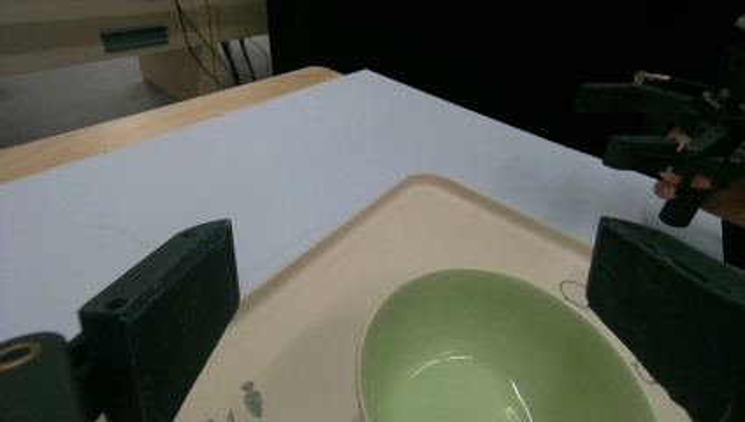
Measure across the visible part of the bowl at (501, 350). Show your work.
True size ≈ 11.1 cm
Edge pixels: (362, 346), (610, 346)
Apparent size = 610 - 362 = 248 px
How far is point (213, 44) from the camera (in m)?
1.45
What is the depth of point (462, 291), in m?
0.20
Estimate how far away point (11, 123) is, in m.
1.36
